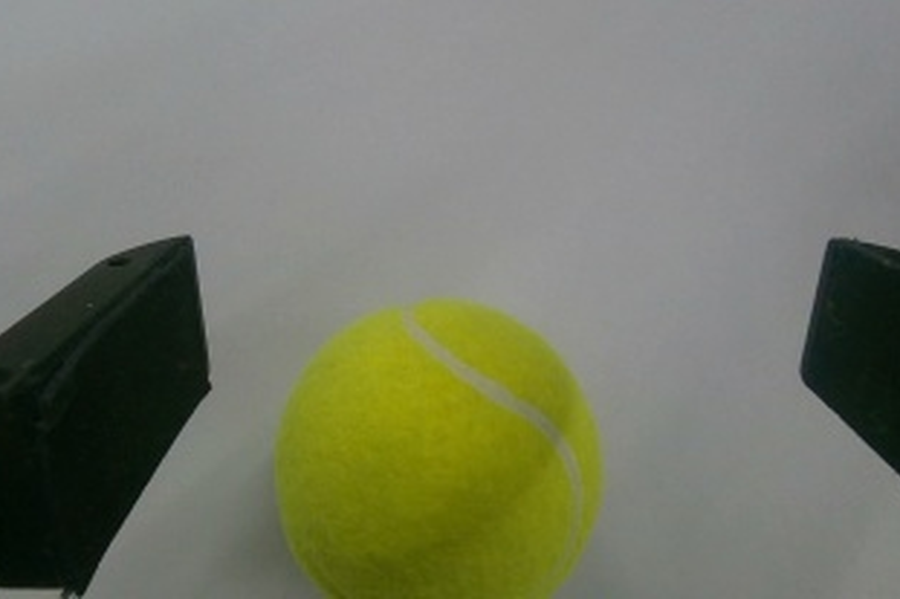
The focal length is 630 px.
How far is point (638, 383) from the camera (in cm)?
18.7
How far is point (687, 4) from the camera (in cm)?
25.9
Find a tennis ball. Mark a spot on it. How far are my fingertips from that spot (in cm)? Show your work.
Where the fingertips would meet: pixel (493, 263), depth: about 11.2 cm
Tennis ball: pixel (438, 452), depth: about 10.4 cm
Forward = object depth - fingertip depth = 10.4 - 11.2 = -0.8 cm
Right of the fingertips: about -1.0 cm
Down from the fingertips: about 3.1 cm
Straight-line distance = sqrt(forward^2 + right^2 + down^2) = sqrt((-0.8)^2 + (-1.0)^2 + 3.1^2) = 3.4 cm
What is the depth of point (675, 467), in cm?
17.9
